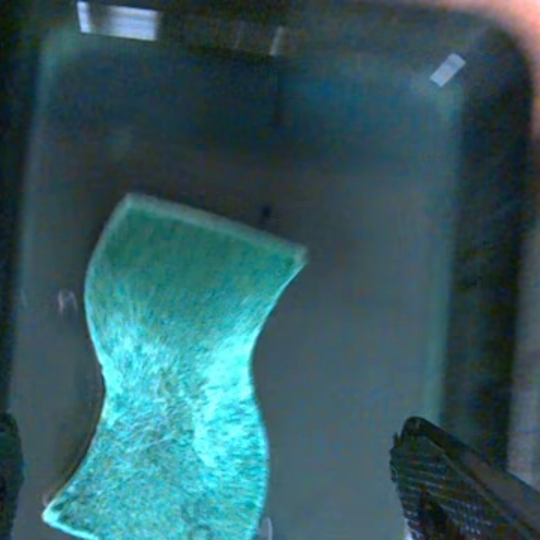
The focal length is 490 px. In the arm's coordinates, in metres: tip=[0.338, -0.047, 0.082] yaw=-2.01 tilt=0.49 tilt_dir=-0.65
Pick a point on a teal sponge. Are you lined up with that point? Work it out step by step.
Teal sponge: at (174, 368)
Spot straight below the gripper: (183, 376)
Gap right in the image ≈ -0.004 m
Gap up in the image ≈ 0.003 m
Image right, in the arm's axes = (cos(yaw), sin(yaw)) = (cos(-2.01), sin(-2.01)) = (-0.425, -0.905)
Image up, in the arm's axes = (-sin(yaw), cos(yaw)) = (0.905, -0.425)
Move = gap right · image right + gap up · image up = -0.004 · (-0.425, -0.905) + 0.003 · (0.905, -0.425) = (0.004, 0.002) m
New position = tip + move = (0.338, -0.047) + (0.004, 0.002) = (0.342, -0.045) m
Distance to move = √(0.004² + 0.002²) = 0.004 m
Lined up (within 0.02 m)? 0.004 < 0.02, so yes
